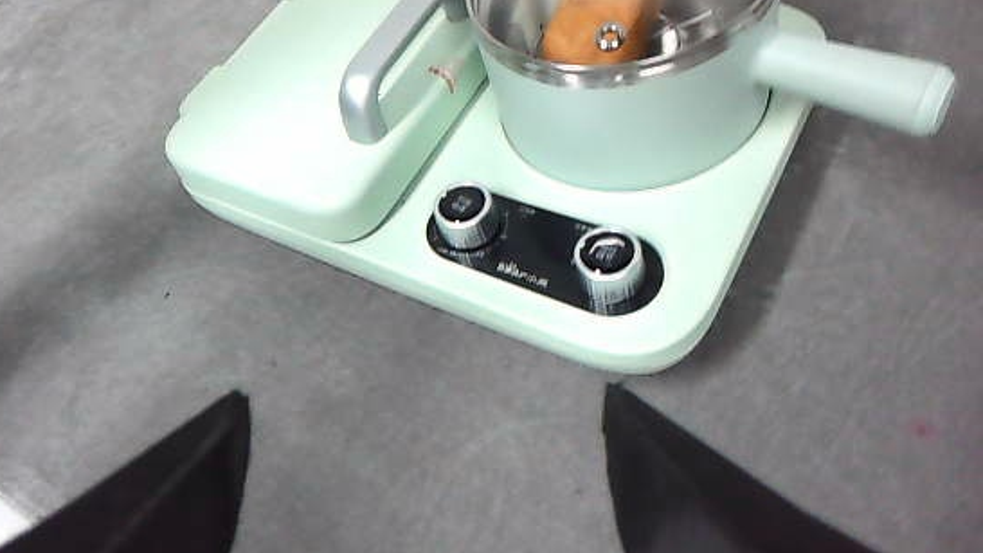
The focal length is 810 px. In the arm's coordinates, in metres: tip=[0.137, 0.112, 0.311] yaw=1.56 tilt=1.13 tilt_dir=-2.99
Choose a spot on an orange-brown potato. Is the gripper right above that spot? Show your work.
Orange-brown potato: pixel (587, 17)
Going straight down, the gripper lands: below the image
Error right in the image: about 0.039 m
Error up in the image: about 0.296 m
Image right, in the arm's axes = (cos(yaw), sin(yaw)) = (cos(1.56), sin(1.56)) = (0.011, 1.000)
Image up, in the arm's axes = (-sin(yaw), cos(yaw)) = (-1.000, 0.011)
Move = error right * image right + error up * image up = 0.039 * (0.011, 1.000) + 0.296 * (-1.000, 0.011) = (-0.296, 0.042) m
New position = tip + move = (0.137, 0.112) + (-0.296, 0.042) = (-0.159, 0.154) m
Length of the move = sqrt((-0.296)^2 + 0.042^2) = 0.299 m
Lined up (within 0.02 m)? 0.299 >= 0.02, so no
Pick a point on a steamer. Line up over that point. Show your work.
Steamer: pixel (641, 125)
Going straight down, the gripper lands: below the image
Error right in the image: about 0.052 m
Error up in the image: about 0.242 m
Image right, in the arm's axes = (cos(yaw), sin(yaw)) = (cos(1.56), sin(1.56)) = (0.011, 1.000)
Image up, in the arm's axes = (-sin(yaw), cos(yaw)) = (-1.000, 0.011)
Move = error right * image right + error up * image up = 0.052 * (0.011, 1.000) + 0.242 * (-1.000, 0.011) = (-0.241, 0.055) m
New position = tip + move = (0.137, 0.112) + (-0.241, 0.055) = (-0.104, 0.167) m
Length of the move = sqrt((-0.241)^2 + 0.055^2) = 0.247 m
Lined up before moving (within 0.02 m)? 0.247 >= 0.02, so no
